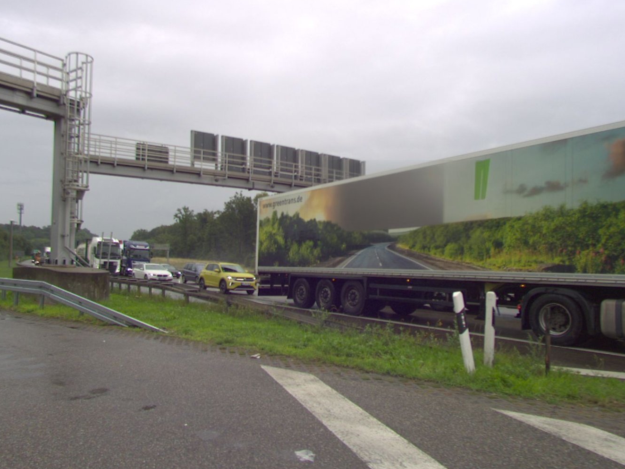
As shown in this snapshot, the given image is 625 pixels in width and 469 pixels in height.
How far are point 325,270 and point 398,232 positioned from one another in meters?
3.13

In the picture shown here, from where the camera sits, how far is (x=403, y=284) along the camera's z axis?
12.8 meters

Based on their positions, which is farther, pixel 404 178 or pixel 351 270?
pixel 351 270

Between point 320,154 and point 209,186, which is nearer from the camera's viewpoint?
point 209,186

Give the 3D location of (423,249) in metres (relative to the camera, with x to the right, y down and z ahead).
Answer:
(2.76, 0.36, 11.95)

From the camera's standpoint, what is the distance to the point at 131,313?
36.4 ft

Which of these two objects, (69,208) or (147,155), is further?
(147,155)

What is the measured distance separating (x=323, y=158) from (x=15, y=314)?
23.1 meters

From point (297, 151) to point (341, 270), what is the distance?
17.1 m

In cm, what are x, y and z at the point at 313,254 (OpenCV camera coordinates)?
(2, 63, 1548)

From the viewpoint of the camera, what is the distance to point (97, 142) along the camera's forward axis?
857 inches

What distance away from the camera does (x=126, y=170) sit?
74.6 ft

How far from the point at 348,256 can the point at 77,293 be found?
7.91 m

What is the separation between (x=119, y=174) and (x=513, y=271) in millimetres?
18807

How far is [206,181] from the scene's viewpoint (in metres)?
25.3

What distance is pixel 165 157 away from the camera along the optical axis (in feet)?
81.7

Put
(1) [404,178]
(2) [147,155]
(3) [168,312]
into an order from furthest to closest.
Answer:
(2) [147,155] > (1) [404,178] > (3) [168,312]

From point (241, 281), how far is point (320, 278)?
28.0ft

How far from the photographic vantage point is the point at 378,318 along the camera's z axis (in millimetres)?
13310

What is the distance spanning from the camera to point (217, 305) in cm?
1281

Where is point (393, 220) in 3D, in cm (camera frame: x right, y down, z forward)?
(215, -36, 1278)

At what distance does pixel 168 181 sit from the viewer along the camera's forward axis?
2422 cm

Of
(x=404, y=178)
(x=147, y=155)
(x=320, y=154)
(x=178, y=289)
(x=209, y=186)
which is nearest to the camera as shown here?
(x=404, y=178)
